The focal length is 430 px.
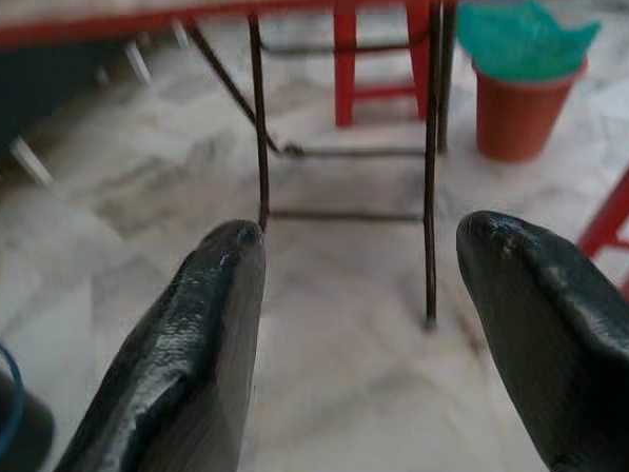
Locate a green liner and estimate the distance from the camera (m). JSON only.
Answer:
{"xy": [524, 51], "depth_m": 0.977}

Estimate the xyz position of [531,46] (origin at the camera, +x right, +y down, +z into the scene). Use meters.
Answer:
(0.503, -0.439, 0.969)

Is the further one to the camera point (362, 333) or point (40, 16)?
point (362, 333)

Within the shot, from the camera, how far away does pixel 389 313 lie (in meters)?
0.96

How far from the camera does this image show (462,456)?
0.78 metres

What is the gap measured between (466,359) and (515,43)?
2.398 feet

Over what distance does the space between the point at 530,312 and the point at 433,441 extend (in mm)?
836

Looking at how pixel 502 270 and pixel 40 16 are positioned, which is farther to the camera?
pixel 40 16

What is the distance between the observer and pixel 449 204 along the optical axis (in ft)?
3.76

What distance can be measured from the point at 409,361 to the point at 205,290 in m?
0.89

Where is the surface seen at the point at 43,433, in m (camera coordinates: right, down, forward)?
(-0.545, 0.398, 0.868)

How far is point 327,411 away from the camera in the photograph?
852 millimetres

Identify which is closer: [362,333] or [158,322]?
[158,322]

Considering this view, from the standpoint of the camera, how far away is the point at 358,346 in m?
0.93

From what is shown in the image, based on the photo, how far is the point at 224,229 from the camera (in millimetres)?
88

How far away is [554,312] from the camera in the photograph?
6.3 centimetres

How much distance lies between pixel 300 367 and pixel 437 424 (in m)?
0.29

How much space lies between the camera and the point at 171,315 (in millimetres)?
61
